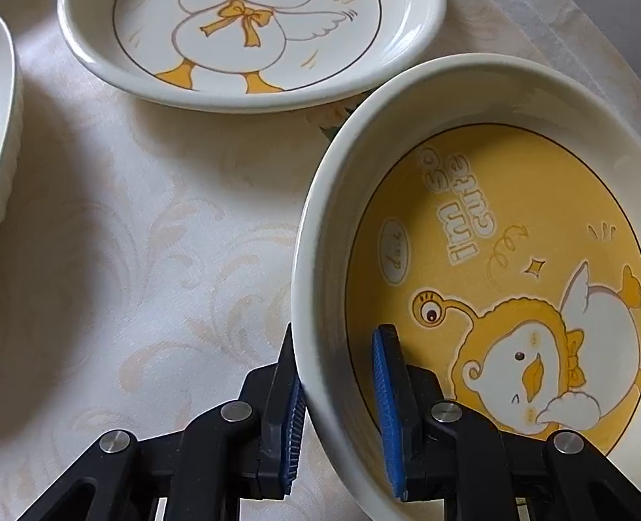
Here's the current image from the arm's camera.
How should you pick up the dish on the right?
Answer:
Grip its rim gently but firmly and keep it level, since it looks like breakable ceramic.
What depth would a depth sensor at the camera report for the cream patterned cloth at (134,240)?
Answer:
12.6 cm.
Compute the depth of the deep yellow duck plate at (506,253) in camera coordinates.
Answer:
14.3 cm.
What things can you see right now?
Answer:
I see two dishes with cartoon duck designs, the edge of another white item at the left, a pale patterned cloth, and my black gripper fingers with blue pads.
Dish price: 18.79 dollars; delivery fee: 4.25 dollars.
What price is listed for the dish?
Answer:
18.79 dollars.
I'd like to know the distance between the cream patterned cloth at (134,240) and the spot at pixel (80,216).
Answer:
2.4 cm.
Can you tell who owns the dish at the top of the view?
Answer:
No, I can't tell.
